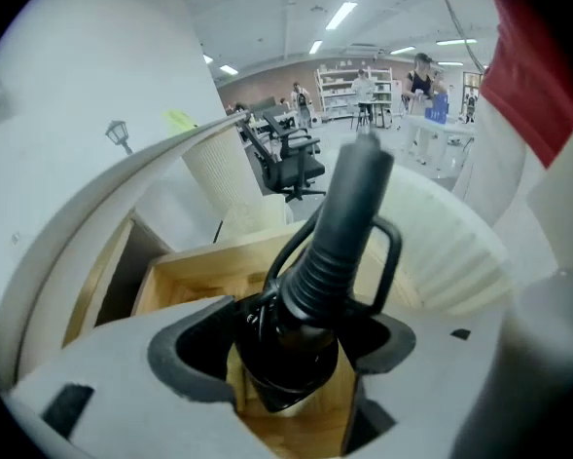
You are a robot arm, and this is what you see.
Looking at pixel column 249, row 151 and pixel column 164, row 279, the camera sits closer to pixel column 164, row 279.
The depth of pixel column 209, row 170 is 2 feet.
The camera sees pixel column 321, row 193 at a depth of 5 feet.
